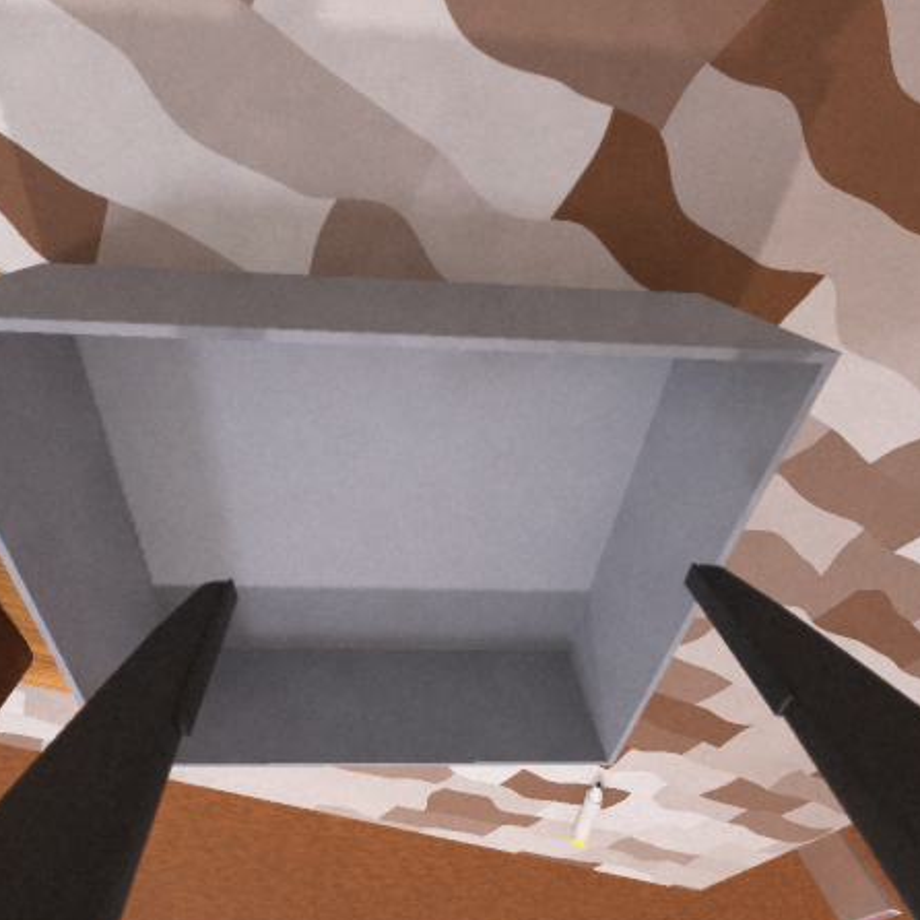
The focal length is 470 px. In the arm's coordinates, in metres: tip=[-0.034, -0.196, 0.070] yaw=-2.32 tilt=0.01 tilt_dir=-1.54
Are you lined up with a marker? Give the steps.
Marker: pixel (588, 815)
Where the gripper would land: (433, 420)
Gap right in the picture ≈ 0.116 m
Gap up in the picture ≈ -0.326 m
Picture right, in the arm's axes = (cos(yaw), sin(yaw)) = (cos(-2.32), sin(-2.32)) = (-0.681, -0.732)
Picture up, in the arm's axes = (-sin(yaw), cos(yaw)) = (0.732, -0.681)
Move = gap right × picture right + gap up × picture up = 0.116 × (-0.681, -0.732) + (-0.326) × (0.732, -0.681) = (-0.318, 0.137) m
New position = tip + move = (-0.034, -0.196) + (-0.318, 0.137) = (-0.352, -0.059) m
Length of the move = √((-0.318)² + 0.137²) = 0.346 m
Lined up (within 0.02 m)? 0.346 ≥ 0.02, so no
